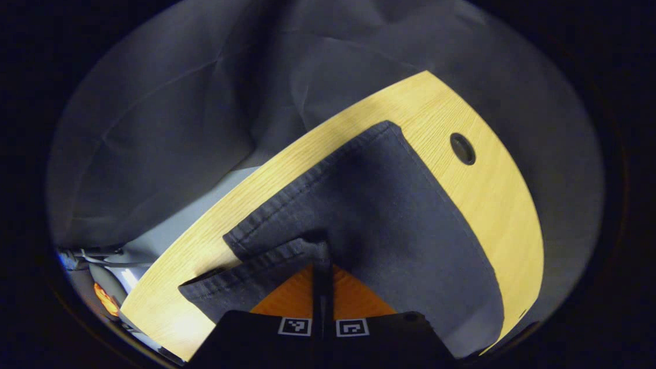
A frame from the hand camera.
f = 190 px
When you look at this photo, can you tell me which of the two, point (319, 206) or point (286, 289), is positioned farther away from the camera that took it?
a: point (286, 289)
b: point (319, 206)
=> b
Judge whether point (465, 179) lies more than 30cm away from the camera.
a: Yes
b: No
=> b
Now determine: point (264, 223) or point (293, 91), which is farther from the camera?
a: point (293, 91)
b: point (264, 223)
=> a
